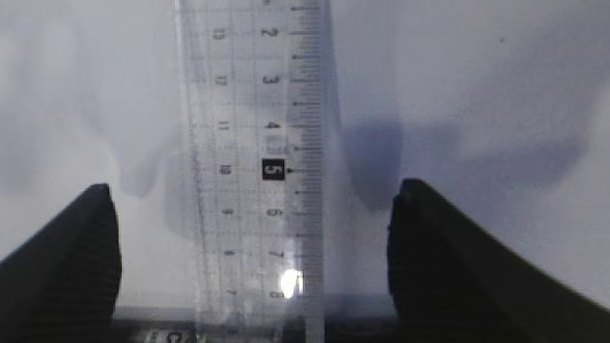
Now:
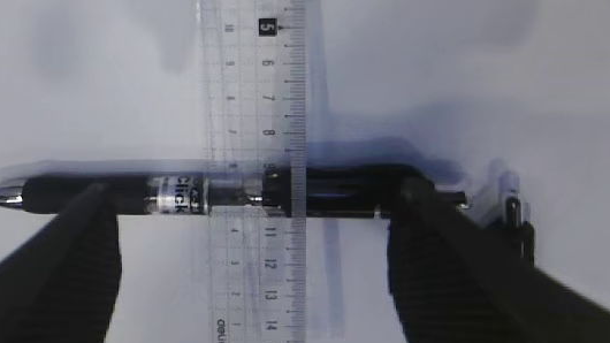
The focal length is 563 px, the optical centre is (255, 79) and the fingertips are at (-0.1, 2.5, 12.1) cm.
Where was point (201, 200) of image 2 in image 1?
out of view
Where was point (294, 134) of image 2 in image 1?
[308, 297]
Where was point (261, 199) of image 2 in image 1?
out of view
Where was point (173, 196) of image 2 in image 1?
out of view
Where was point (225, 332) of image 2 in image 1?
out of view
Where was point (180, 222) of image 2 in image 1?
out of view
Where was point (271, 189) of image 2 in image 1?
out of view
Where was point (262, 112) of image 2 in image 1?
[268, 272]
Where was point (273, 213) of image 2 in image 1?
out of view
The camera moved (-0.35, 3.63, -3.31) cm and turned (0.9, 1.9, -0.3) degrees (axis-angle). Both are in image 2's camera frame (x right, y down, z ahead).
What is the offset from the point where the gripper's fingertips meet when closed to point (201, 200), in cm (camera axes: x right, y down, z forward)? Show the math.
In image 1: out of view, so can't triangulate
Estimated depth ≈ 17.1 cm
Right of the camera = (x − centre x) × depth ÷ focal length = (201 − 255) × 17.1 ÷ 563 = -1.6 cm
Down from the camera = (y − centre y) × depth ÷ focal length = (200 − 79) × 17.1 ÷ 563 = 3.7 cm
Offset = (right, down, depth) − fingertips = (-1.6, 3.7, 17.1) − (-0.1, 2.5, 12.1) = (-1.5, 1.2, 5.0) cm
Would closing now pinch that exact spot? no
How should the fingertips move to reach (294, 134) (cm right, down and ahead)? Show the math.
In image 1: (308, 297)
Lens distortion: small
Corrected for the turn = (308, 297) rotated by (-0.9, -1.9, 0.3) degrees = (288, 307)
Shift in y = 307 − 134 = 173 px
Pixels from centre = 307 − 79 = 228 px
Depth = (focal length × move down − pixels from centre × move ahead) ÷ shift = (563 × 3.63 − 228 × (-3.31)) ÷ 173 = (2043.69 − (-754.68)) ÷ 173 = 2798.37 ÷ 173 = 16.2 cm
Right of the camera = (x − centre x) × depth ÷ focal length = (294 − 255) × 16.2 ÷ 563 = 1.1 cm
Down from the camera = (y − centre y) × depth ÷ focal length = (134 − 79) × 16.2 ÷ 563 = 1.6 cm
Offset = (right, down, depth) − fingertips = (1.1, 1.6, 16.2) − (-0.1, 2.5, 12.1) = (1.2, -0.9, 4.1) cm
Would closing now pinch that exact spot? no
